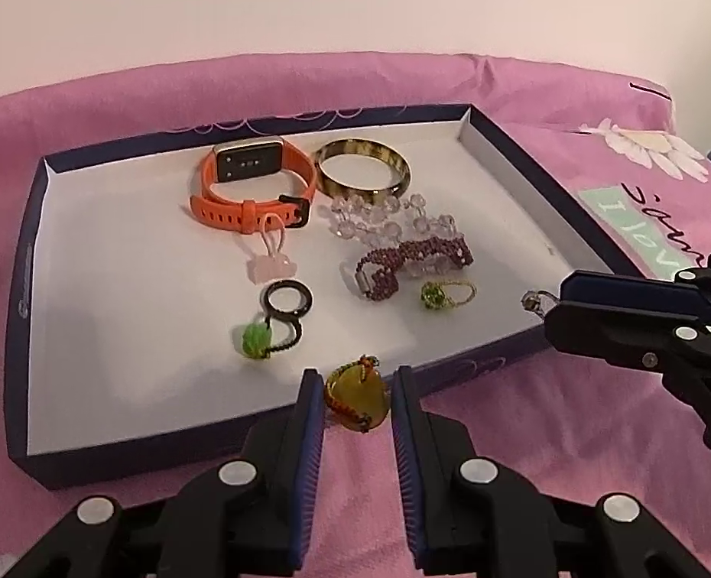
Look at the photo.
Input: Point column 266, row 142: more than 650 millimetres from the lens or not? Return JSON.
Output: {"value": false}
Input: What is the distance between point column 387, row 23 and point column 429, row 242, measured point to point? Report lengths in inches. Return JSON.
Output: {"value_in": 8.5}
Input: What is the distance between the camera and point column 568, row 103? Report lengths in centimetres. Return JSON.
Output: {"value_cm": 44.0}
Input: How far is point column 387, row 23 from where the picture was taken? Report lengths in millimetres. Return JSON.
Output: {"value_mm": 340}
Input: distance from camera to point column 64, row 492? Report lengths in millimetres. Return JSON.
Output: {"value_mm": 141}
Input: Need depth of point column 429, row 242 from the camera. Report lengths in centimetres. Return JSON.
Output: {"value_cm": 24.0}
